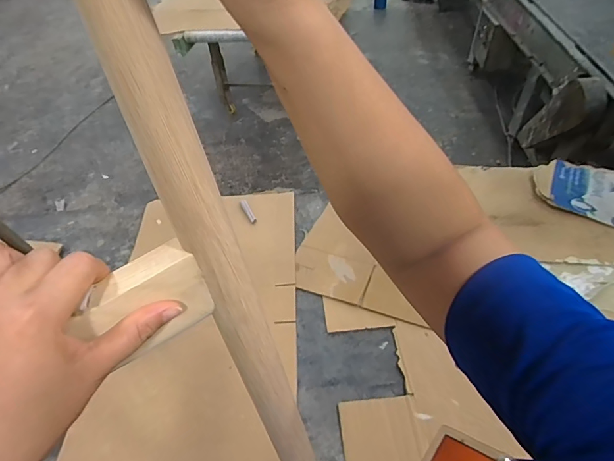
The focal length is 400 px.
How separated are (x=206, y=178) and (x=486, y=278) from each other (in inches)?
7.81

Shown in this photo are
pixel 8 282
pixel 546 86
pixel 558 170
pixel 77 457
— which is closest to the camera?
pixel 8 282

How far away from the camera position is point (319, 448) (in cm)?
86.2

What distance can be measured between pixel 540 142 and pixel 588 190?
31.78 inches

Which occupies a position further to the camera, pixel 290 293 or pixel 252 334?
pixel 290 293

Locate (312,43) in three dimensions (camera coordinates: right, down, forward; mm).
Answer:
(3, -100, 216)

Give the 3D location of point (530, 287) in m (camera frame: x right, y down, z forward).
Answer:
(0.148, 0.038, 0.272)

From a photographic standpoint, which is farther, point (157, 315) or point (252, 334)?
point (252, 334)

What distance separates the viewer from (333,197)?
30.9 cm

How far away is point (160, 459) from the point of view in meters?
0.86

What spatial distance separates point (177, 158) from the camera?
23.2 centimetres

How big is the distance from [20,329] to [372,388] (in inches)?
33.93

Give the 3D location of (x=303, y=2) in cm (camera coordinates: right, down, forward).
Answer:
(-0.2, -11.7, 20.6)

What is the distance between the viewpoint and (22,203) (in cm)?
239.4

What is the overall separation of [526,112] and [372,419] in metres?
2.06

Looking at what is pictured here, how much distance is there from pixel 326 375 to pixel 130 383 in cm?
48.0

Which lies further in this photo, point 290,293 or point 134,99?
point 290,293

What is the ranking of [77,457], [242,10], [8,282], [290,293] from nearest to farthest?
[242,10], [8,282], [77,457], [290,293]

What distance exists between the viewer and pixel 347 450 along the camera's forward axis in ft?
2.79

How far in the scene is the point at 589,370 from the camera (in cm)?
23.1

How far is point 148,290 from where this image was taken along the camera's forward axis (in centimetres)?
26.3

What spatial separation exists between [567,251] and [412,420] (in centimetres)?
67.6

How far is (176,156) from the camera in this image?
231 mm
